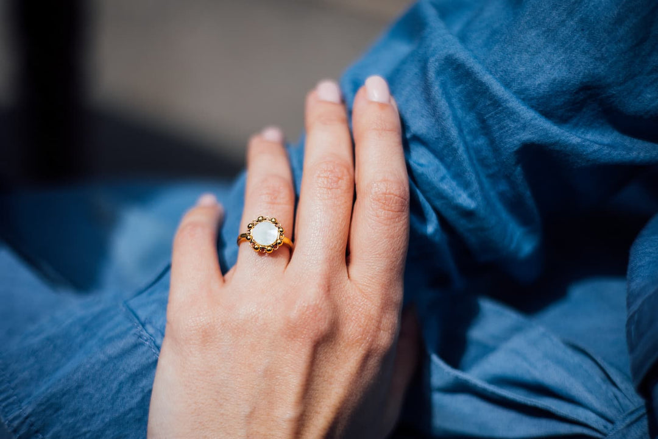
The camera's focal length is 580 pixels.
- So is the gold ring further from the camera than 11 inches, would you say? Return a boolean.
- False
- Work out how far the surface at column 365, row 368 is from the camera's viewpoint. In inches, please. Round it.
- Approximately 8 inches
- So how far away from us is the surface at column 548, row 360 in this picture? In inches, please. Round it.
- Approximately 9 inches
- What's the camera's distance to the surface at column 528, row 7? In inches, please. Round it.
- Approximately 8 inches
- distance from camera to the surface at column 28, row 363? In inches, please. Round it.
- Approximately 8 inches
